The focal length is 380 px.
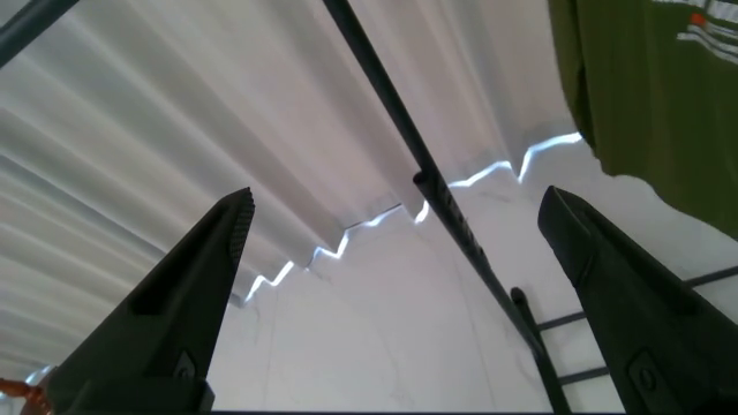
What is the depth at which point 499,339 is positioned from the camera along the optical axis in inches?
41.10

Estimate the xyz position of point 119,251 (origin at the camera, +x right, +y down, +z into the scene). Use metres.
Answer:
(-0.977, 0.171, 1.460)

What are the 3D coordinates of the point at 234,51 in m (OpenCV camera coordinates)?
(-0.372, -0.443, 1.044)

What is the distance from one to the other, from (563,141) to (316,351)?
1.168 m

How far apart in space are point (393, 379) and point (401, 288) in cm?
30.5

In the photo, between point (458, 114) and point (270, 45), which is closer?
point (270, 45)

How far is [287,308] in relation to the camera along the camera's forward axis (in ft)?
5.043

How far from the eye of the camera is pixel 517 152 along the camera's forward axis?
52.80 inches

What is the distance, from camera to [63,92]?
3.398ft

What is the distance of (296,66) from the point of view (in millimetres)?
1072

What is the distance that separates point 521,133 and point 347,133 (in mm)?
623

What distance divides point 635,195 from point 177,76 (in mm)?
1385

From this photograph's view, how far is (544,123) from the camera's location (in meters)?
1.322

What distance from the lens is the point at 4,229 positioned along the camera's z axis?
1320mm

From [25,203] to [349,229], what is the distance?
45.52 inches

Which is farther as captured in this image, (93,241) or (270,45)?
(93,241)

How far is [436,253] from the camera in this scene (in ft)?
4.379

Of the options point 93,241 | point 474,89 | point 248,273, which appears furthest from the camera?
point 248,273

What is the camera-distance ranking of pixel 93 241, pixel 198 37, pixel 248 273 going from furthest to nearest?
pixel 248 273 > pixel 93 241 > pixel 198 37

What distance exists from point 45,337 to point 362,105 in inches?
77.57

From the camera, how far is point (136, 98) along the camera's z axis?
3.564ft

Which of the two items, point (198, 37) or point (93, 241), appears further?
point (93, 241)

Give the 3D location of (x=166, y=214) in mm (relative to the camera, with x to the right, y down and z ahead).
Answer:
(-750, 24, 1391)
